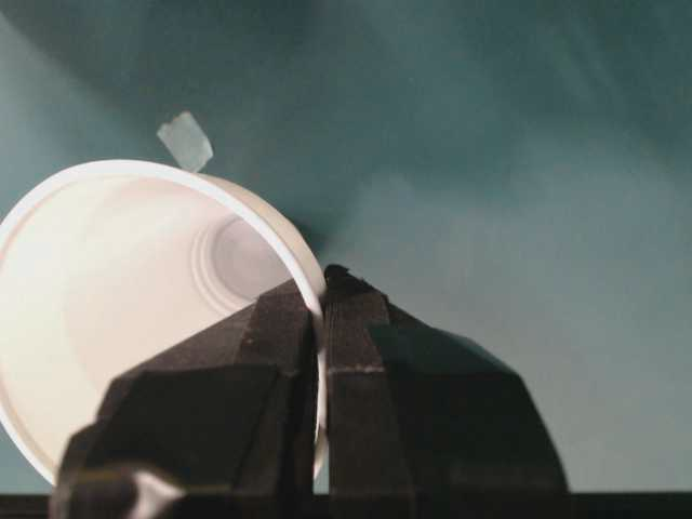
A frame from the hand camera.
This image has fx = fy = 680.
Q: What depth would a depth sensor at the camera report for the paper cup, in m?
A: Roughly 0.157 m.
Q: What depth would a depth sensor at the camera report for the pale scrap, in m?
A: Roughly 0.196 m.
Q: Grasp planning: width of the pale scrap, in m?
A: Roughly 0.016 m.
